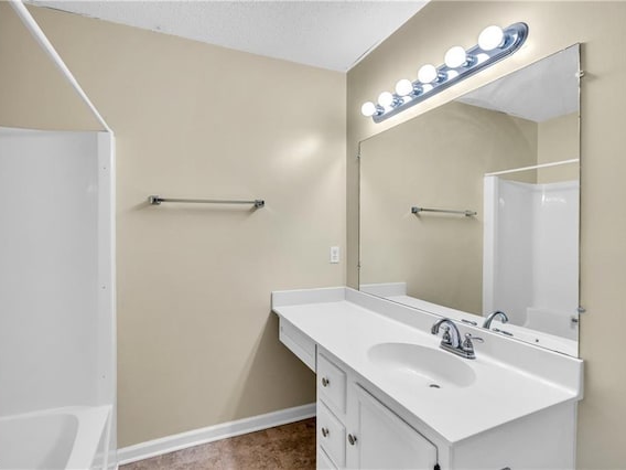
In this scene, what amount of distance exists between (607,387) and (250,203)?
1668 mm

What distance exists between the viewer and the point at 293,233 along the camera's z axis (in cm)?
203

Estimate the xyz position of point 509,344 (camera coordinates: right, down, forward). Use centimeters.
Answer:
(71, 40, 117)

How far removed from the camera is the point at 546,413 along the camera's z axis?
93 cm

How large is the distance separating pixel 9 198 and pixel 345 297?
1860 mm

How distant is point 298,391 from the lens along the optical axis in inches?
81.6

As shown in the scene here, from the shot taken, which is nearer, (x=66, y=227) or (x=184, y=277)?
(x=66, y=227)

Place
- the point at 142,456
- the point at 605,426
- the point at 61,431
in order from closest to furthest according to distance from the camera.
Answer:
the point at 605,426
the point at 61,431
the point at 142,456

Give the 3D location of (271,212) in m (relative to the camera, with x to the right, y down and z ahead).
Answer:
(-0.26, -0.14, 1.96)

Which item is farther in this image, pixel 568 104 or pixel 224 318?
pixel 224 318

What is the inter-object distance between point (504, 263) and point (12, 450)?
7.11 feet

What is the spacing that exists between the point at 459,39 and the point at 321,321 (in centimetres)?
147

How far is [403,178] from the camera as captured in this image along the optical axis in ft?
5.83

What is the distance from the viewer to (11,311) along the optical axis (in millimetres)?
1353

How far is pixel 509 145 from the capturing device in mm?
1263

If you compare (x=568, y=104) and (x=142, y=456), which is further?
(x=142, y=456)

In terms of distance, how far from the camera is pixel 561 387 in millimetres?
1011

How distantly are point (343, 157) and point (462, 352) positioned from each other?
56.1 inches

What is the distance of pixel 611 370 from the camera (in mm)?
940

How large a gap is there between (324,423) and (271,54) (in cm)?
201

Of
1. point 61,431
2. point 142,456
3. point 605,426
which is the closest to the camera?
point 605,426

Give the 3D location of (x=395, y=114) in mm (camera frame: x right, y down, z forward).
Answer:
(452, -668, 1765)

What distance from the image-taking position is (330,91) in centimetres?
213
